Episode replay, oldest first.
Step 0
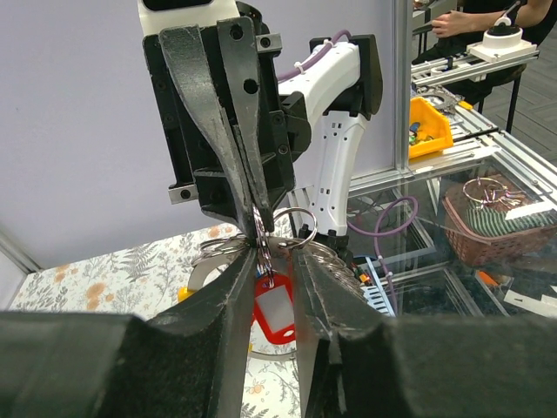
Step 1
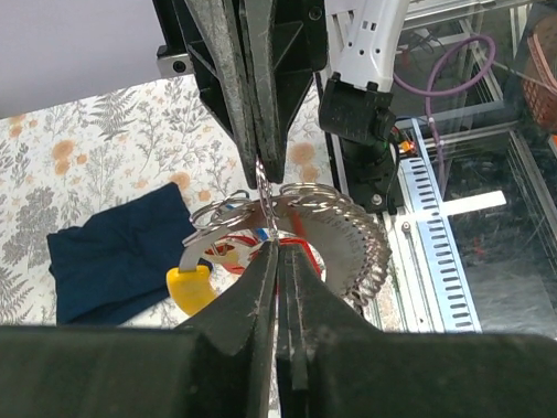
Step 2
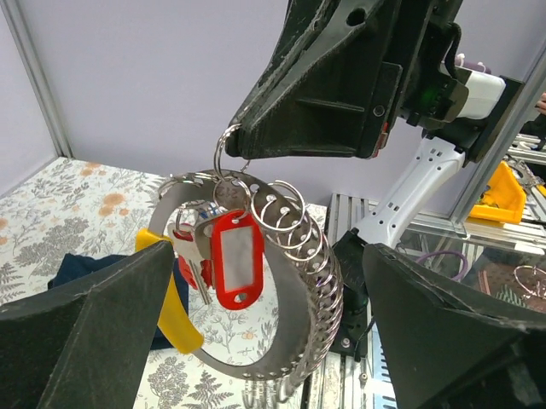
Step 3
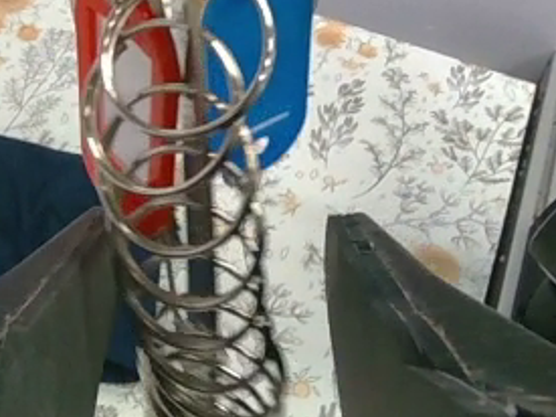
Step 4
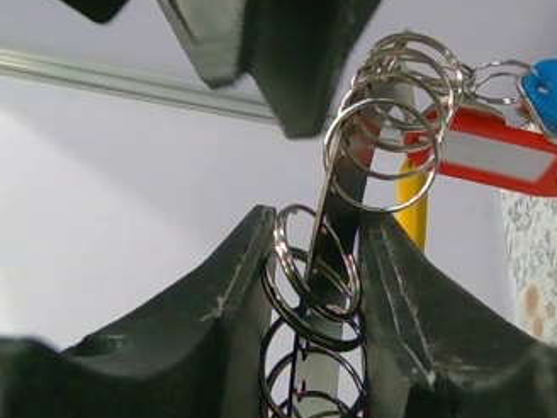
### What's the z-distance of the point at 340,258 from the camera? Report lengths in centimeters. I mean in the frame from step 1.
16.1 centimetres

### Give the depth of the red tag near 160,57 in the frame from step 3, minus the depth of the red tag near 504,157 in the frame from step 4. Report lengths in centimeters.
-3.7 centimetres

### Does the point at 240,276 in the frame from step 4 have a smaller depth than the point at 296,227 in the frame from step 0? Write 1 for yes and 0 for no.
1

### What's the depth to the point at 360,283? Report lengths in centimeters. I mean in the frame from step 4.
12.2 centimetres

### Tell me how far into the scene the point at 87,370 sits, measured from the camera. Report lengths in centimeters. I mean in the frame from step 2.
8.2 centimetres

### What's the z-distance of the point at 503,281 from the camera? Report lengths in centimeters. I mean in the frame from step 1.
50.4 centimetres

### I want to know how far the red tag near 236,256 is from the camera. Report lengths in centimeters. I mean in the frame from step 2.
14.1 centimetres

